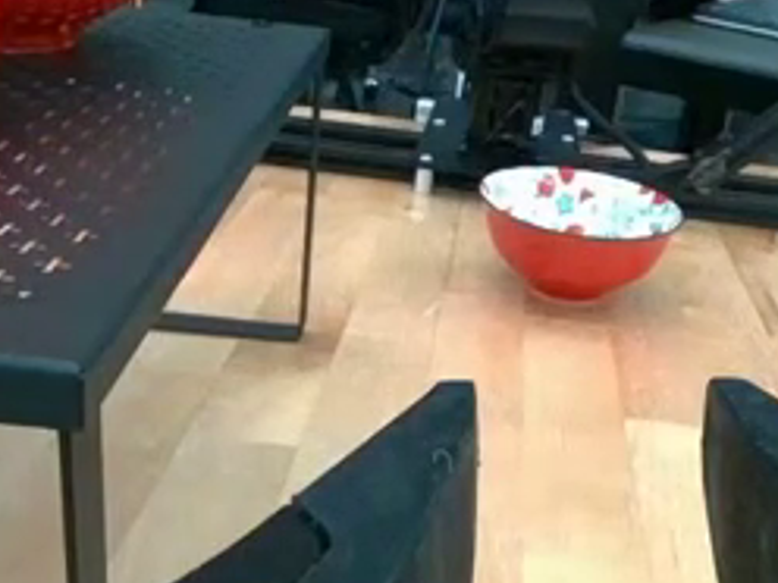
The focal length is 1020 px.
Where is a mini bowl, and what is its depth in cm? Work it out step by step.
Location: (594, 239)
Edge pixels: (487, 213), (661, 256)
Span in the image = sqrt((661 - 487)**2 + (256 - 213)**2) = 179 px
Real span ~ 10.0 cm
Distance = focal length * real span / span in the image = 1020 * 10.0 / 179 = 57.0 cm
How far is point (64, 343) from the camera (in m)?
0.168
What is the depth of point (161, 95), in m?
0.324
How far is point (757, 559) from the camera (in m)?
0.087
